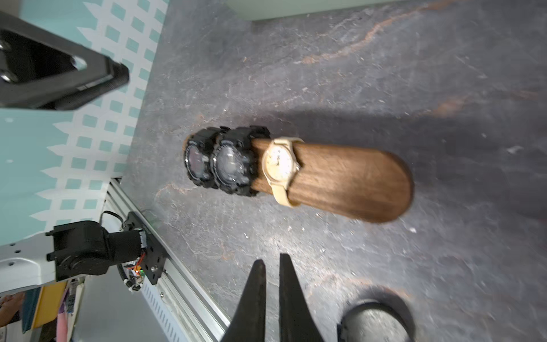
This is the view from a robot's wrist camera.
Checking: how far is the beige watch at 279,164 from my camera right now in centimeters? Leave out the unit.
17.0
How much do the fingers need to go left or right to get in line with the beige watch at 279,164 in centimeters? Leave out the unit. Count right as positive.
+0.8
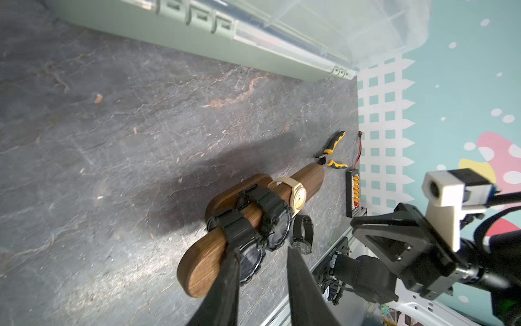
Checking: how far is the loose black watch at 303,234 from my camera right now in centimeters? Leave out the unit.
39.2
How much do the fingers need to go left or right to get in line with the loose black watch at 303,234 in centimeters? Leave out the unit. Use signs: + is right.
+8.8
